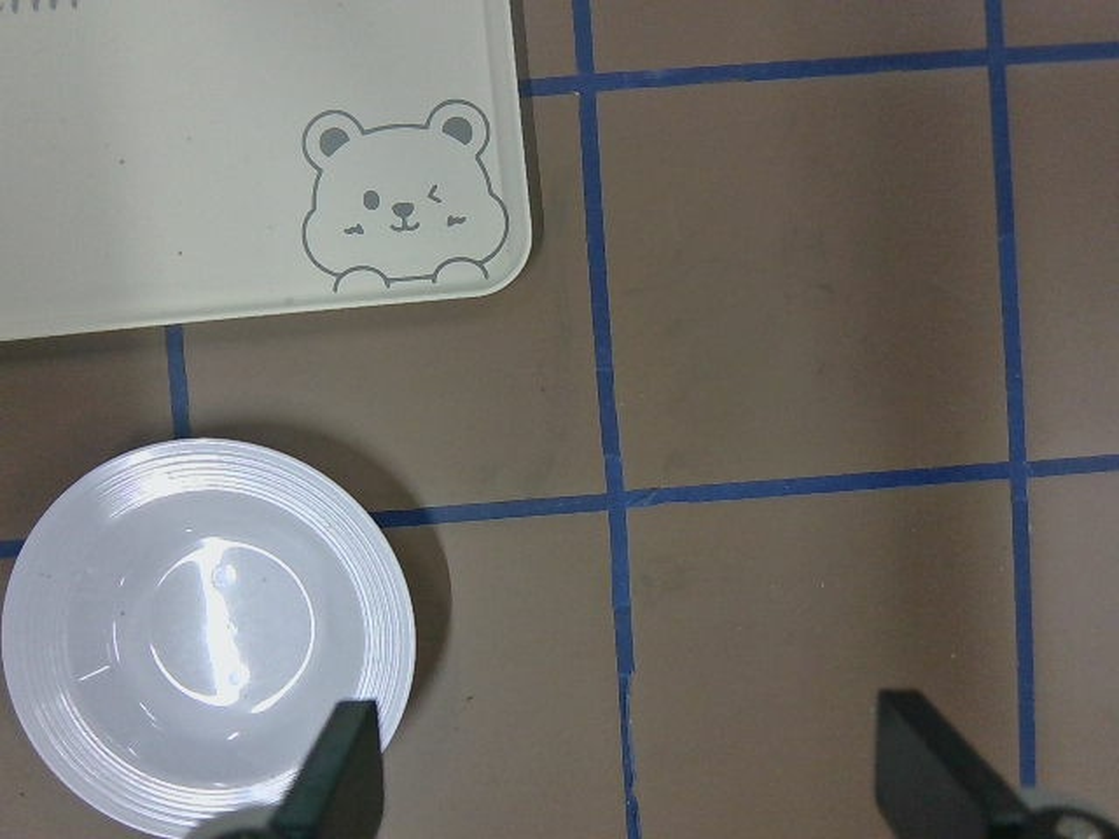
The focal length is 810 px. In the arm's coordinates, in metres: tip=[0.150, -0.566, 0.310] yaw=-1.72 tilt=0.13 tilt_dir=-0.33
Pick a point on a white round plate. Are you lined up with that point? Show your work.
White round plate: pixel (208, 637)
Where the gripper would land: (574, 527)
Offset right in the image ≈ -0.212 m
Offset up in the image ≈ -0.058 m
Image right, in the arm's axes = (cos(yaw), sin(yaw)) = (cos(-1.72), sin(-1.72)) = (-0.149, -0.989)
Image up, in the arm's axes = (-sin(yaw), cos(yaw)) = (0.989, -0.149)
Move = offset right * image right + offset up * image up = -0.212 * (-0.149, -0.989) + (-0.058) * (0.989, -0.149) = (-0.026, 0.218) m
Goal = tip + move = (0.150, -0.566) + (-0.026, 0.218) = (0.124, -0.348) m
Distance to move = sqrt((-0.026)^2 + 0.218^2) = 0.220 m
Lined up (within 0.02 m)? 0.220 >= 0.02, so no
